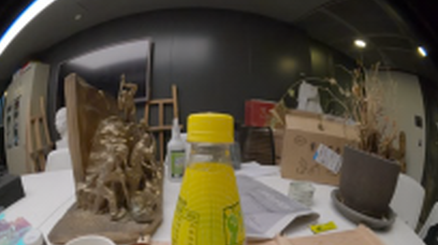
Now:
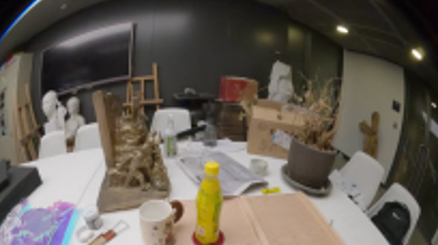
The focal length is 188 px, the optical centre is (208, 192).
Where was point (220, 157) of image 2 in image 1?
[244, 181]
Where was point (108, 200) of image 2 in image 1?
[63, 229]
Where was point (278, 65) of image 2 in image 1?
[304, 86]
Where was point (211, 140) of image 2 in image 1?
[234, 163]
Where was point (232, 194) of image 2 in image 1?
[265, 235]
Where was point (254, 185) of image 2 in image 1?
[299, 220]
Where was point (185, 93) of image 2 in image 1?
hidden
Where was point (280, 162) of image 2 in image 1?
[326, 188]
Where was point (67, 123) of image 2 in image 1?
hidden
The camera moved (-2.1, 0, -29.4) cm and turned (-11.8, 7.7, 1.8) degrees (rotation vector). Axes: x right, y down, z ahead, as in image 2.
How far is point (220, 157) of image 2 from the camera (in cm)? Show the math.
In image 1: (244, 181)
Lens distortion: small
With the camera's turn undone = (244, 181) rotated by (11.8, -7.7, -1.8) degrees = (218, 141)
Parallax in y = 141 − 157 = -16 px
Pixels from centre = 141 − 192 = -51 px
Depth = (focal length × move down − pixels from centre × move ahead) ÷ parallax = (188 × 0 − (-51) × (-29.4)) ÷ (-16) = (0 − 1499.4) ÷ (-16) = -1499.4 ÷ (-16) = 93.7 cm
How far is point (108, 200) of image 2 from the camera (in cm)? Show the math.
In image 1: (63, 229)
Lens distortion: too large to triangulate
Depth by eye ≈ 58.6 cm
